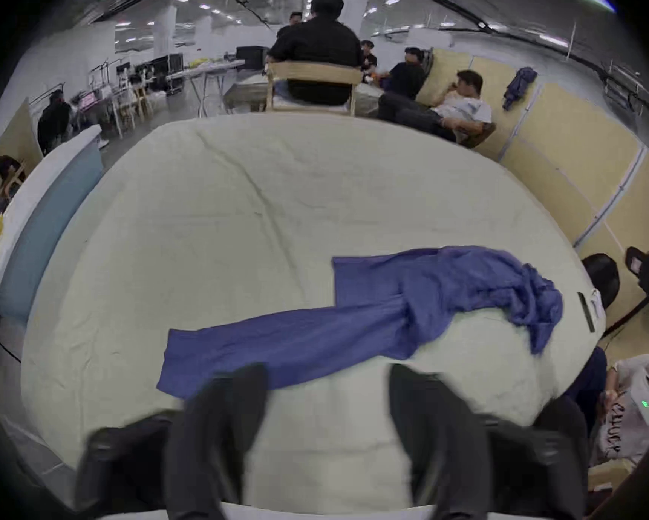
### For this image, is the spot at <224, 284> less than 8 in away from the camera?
No

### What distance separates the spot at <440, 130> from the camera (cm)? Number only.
109.5

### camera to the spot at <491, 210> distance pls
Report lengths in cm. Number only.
51.7

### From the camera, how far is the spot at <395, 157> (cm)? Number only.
59.2

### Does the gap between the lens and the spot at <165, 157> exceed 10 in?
Yes

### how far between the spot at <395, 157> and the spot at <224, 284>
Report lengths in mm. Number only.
592

